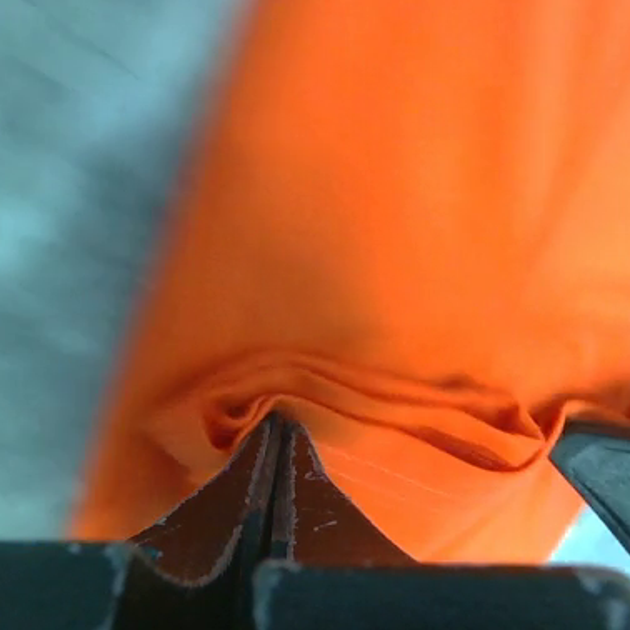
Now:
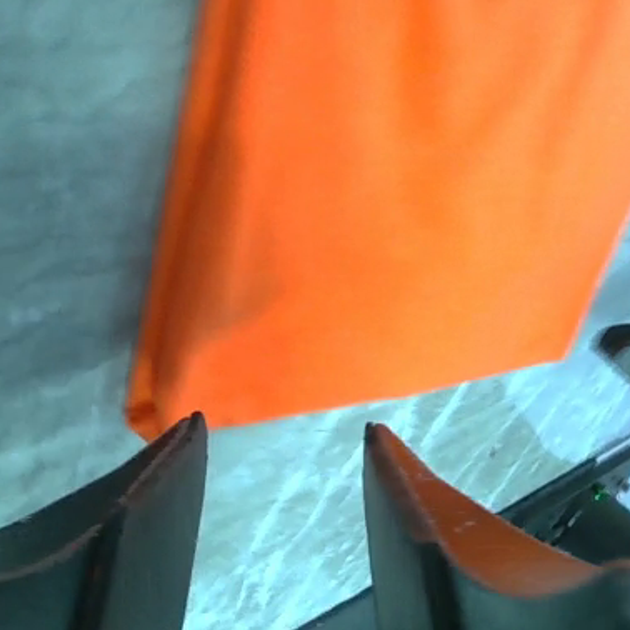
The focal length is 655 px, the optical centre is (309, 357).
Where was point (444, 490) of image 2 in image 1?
on the gripper
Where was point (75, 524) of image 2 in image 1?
on the gripper
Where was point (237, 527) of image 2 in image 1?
out of view
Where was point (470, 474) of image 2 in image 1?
out of view
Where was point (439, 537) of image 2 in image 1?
on the gripper
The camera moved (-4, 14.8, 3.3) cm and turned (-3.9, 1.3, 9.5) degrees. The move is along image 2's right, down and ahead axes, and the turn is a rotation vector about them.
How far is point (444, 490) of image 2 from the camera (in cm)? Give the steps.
In image 1: it moves with the camera, so can't triangulate
Estimated depth ≈ 10.3 cm
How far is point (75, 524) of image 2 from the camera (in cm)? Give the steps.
In image 1: it moves with the camera, so can't triangulate
Estimated depth ≈ 8.6 cm
